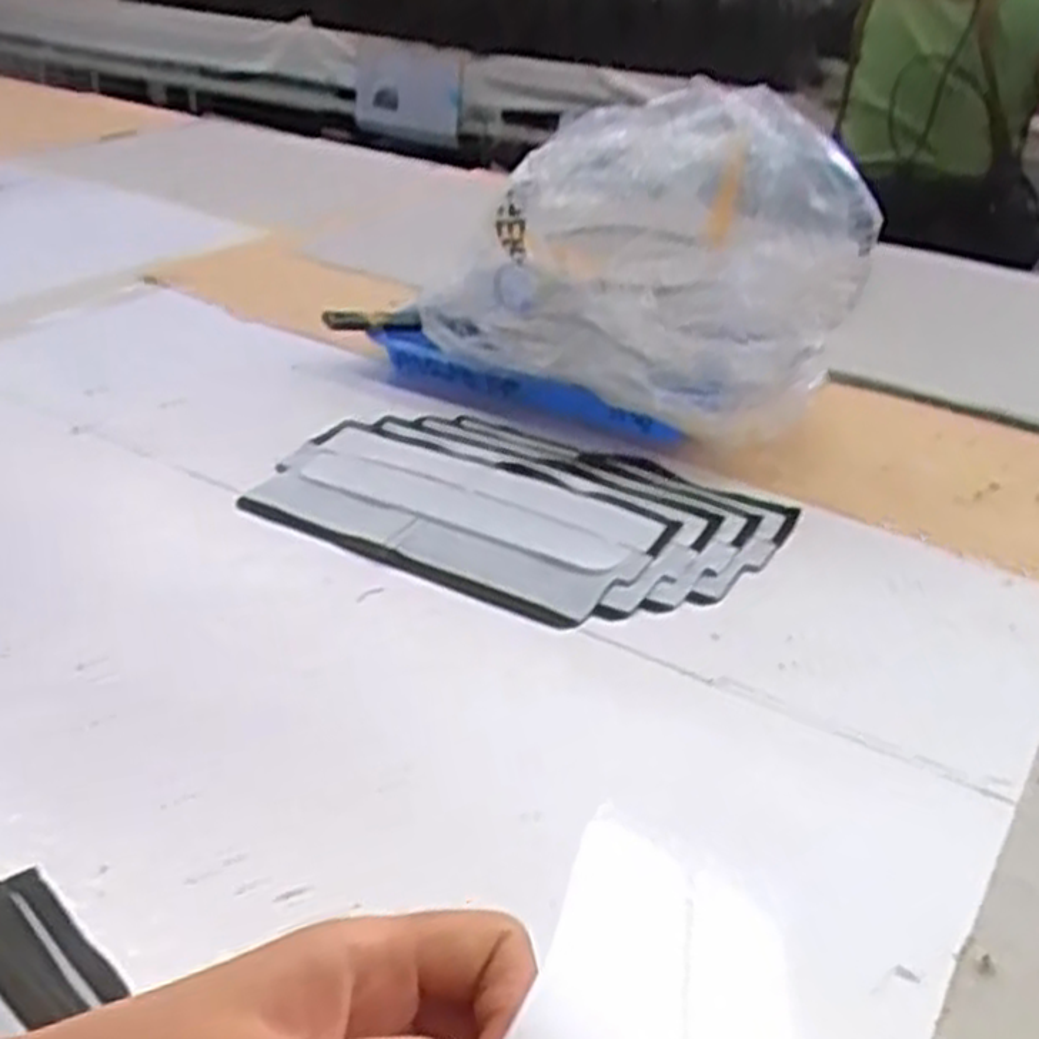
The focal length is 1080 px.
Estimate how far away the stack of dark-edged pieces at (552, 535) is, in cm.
65.7
